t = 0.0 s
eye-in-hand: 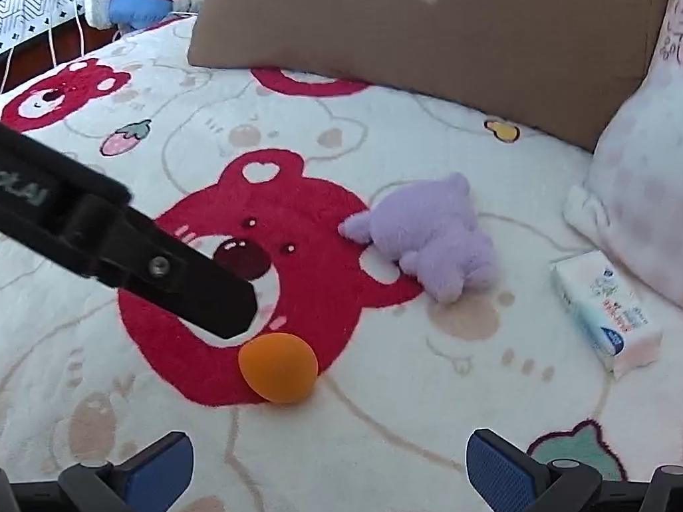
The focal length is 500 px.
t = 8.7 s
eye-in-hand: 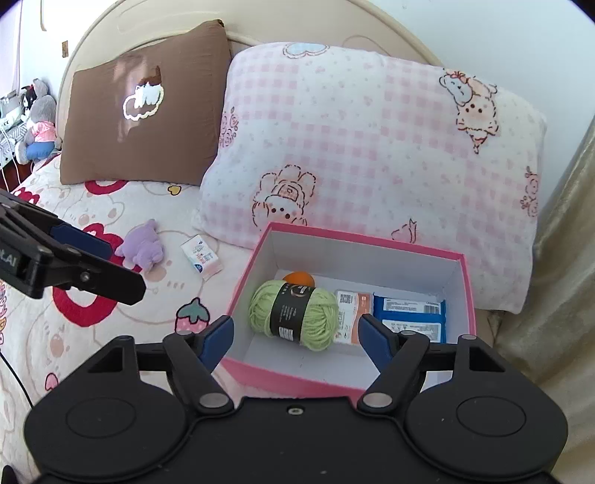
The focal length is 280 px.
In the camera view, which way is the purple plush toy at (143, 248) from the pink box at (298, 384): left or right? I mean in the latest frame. left
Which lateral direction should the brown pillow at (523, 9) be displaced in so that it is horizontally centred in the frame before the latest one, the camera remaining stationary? left
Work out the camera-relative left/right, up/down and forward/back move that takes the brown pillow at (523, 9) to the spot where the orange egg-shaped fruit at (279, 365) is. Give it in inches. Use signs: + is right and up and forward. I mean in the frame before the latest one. [-7.8, -11.9, -2.8]
